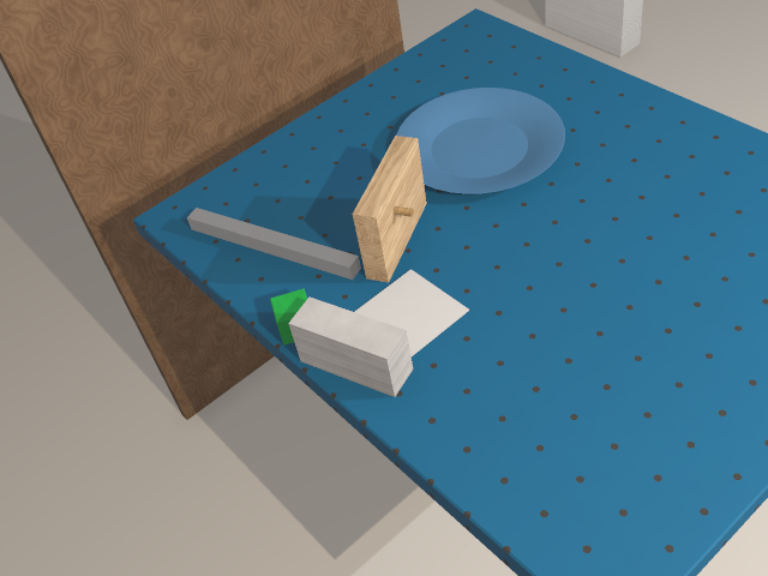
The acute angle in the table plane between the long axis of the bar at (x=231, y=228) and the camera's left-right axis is 29 degrees.
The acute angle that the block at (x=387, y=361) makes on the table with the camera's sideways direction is 30 degrees.
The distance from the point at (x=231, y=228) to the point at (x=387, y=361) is 32.5 cm.
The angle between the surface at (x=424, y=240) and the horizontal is 0 degrees.
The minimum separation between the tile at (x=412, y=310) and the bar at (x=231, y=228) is 4.1 cm.
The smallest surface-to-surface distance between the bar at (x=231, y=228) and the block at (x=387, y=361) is 8.6 cm.
